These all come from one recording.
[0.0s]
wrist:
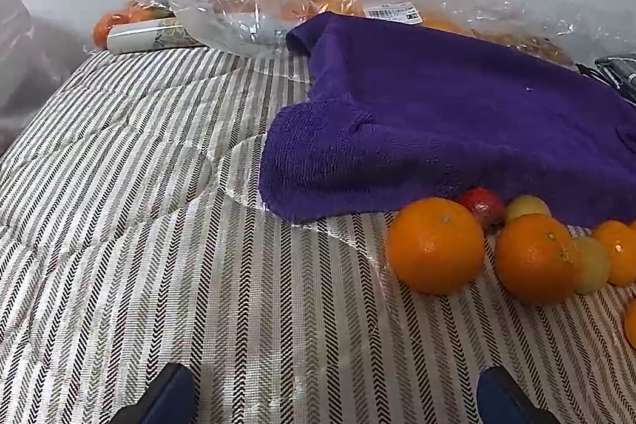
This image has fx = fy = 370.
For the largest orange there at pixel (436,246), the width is 39 mm.
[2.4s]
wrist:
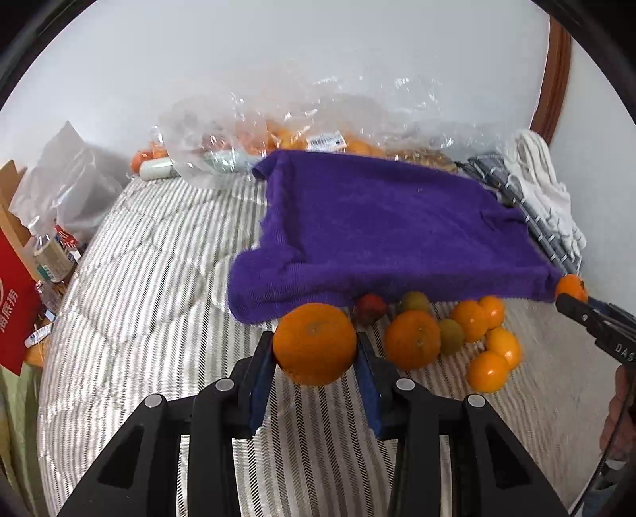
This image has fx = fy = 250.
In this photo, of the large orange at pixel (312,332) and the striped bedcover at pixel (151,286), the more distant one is the striped bedcover.
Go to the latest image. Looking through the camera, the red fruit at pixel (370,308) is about 168 mm away.
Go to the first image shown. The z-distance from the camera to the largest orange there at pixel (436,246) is 130 mm.
